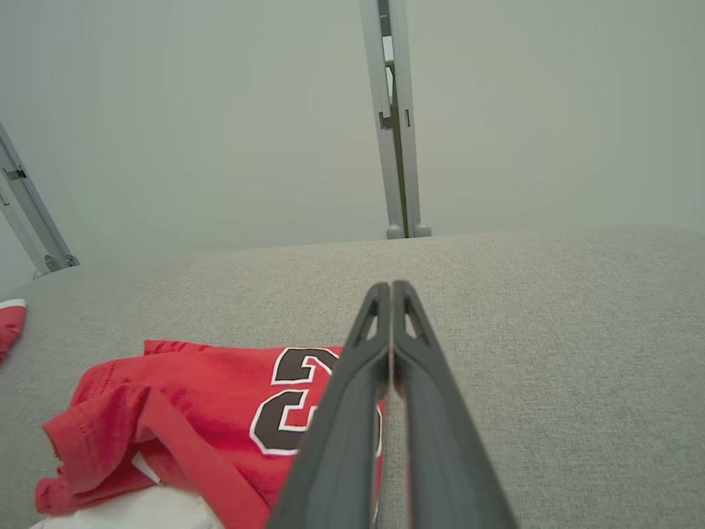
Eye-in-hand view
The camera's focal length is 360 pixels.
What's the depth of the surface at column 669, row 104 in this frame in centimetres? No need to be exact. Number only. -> 65
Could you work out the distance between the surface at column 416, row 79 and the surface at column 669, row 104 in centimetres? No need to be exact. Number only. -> 50
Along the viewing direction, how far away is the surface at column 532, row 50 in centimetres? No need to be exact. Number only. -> 67
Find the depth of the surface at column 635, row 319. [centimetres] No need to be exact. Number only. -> 29
